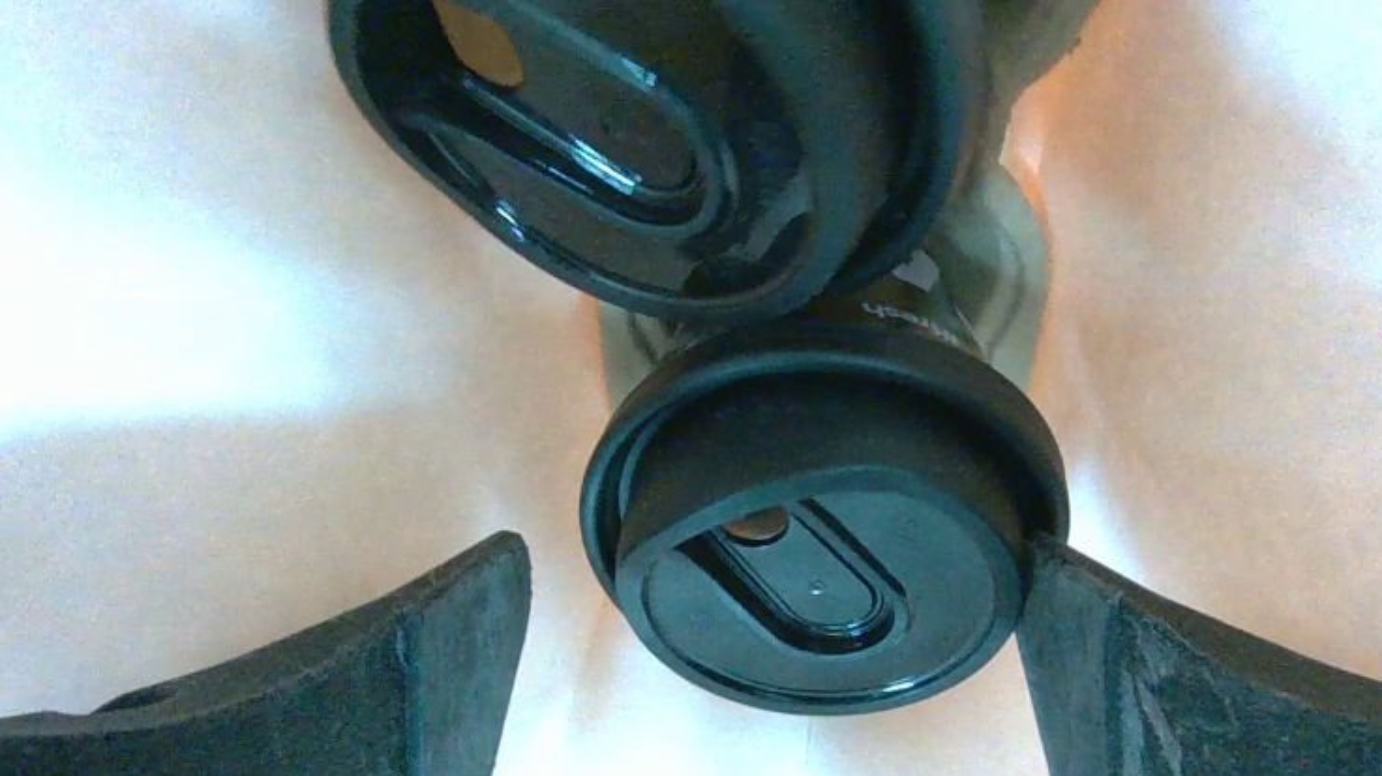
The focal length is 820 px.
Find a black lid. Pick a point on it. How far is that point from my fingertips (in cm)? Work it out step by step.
Where the fingertips would meet: at (769, 546), depth ≈ 15.0 cm
Black lid: at (826, 486), depth ≈ 12.5 cm
Forward = object depth - fingertip depth = 12.5 - 15.0 = -2.5 cm
Right of the fingertips ≈ 0.9 cm
Down from the fingertips ≈ -1.2 cm
Straight-line distance = √(forward² + right² + down²) = √((-2.5)² + 0.9² + (-1.2)²) = 2.9 cm
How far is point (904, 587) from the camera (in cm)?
14.3
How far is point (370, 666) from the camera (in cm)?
9.0
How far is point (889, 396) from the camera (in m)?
0.135
